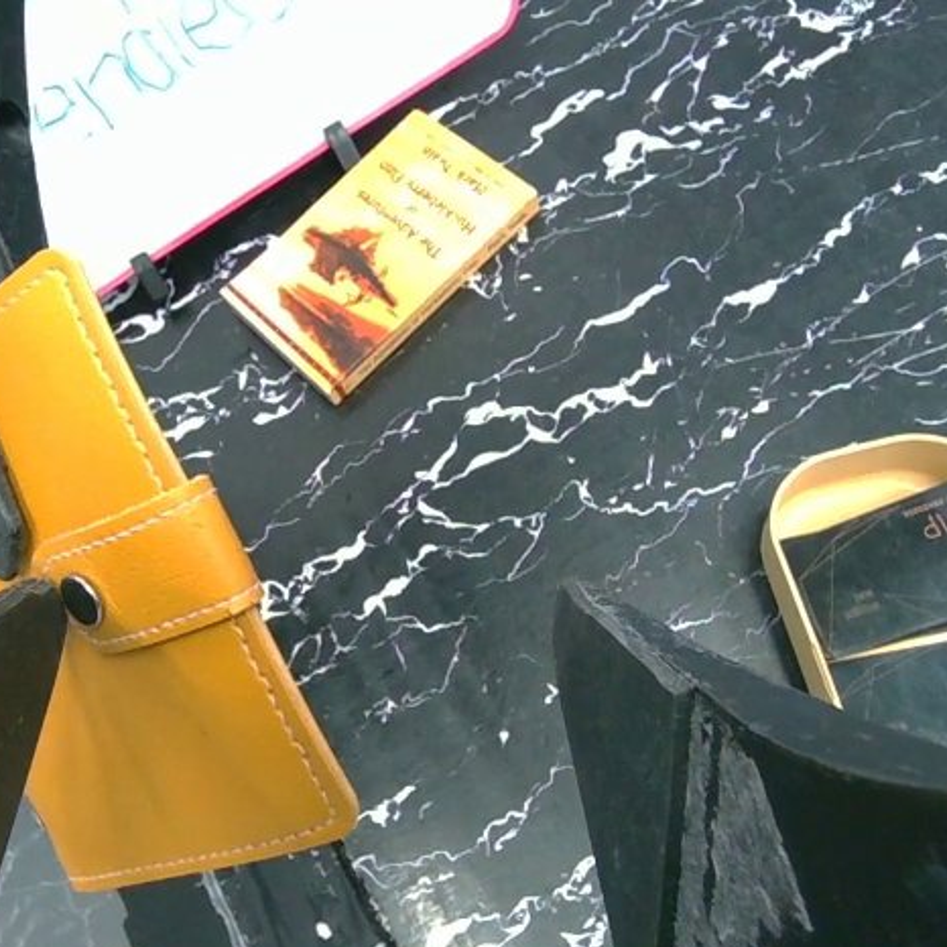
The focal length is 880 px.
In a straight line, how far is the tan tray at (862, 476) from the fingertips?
approx. 36.1 centimetres
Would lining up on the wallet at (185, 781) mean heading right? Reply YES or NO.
NO
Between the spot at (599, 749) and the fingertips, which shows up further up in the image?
the fingertips
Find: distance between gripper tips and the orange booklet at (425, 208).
approx. 43.8 centimetres
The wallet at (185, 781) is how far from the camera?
approx. 14.8 centimetres
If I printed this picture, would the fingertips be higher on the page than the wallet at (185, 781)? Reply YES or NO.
YES
